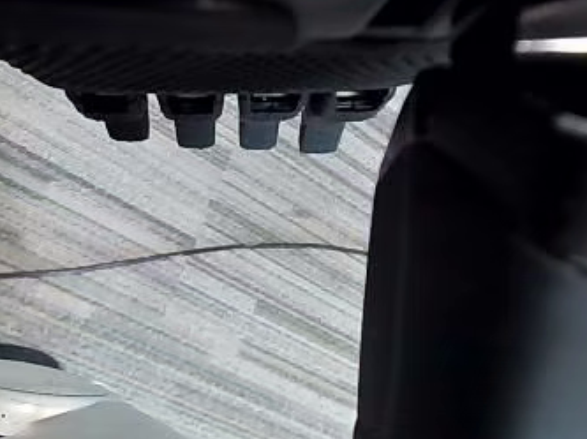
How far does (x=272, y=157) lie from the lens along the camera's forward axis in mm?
710

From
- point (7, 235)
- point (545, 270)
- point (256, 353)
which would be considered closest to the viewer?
point (545, 270)

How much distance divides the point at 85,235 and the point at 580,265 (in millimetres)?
584

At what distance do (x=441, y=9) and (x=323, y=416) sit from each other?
2.400 ft

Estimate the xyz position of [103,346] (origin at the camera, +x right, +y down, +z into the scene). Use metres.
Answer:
(-0.215, 0.144, 0.571)

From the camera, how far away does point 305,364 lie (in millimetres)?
717

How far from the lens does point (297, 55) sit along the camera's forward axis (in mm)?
63

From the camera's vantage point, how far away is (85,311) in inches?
22.14

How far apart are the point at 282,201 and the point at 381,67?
64.9 centimetres

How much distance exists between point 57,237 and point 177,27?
55.5 cm

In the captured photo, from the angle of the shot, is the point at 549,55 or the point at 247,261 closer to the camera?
the point at 549,55

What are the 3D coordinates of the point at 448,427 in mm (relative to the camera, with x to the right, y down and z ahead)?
(14, 20, 52)

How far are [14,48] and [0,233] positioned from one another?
536 mm

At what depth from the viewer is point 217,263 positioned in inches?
25.79

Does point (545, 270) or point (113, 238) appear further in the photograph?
point (113, 238)

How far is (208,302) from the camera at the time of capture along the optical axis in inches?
25.41

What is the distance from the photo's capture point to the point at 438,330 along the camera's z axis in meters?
0.051

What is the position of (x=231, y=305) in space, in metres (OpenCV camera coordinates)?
(-0.080, 0.111, 0.663)

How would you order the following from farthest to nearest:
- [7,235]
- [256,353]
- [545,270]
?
[256,353] > [7,235] > [545,270]

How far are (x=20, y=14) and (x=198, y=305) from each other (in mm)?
604

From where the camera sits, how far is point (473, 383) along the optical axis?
4.8cm

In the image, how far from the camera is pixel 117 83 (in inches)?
2.93

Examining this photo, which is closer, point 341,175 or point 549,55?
point 549,55
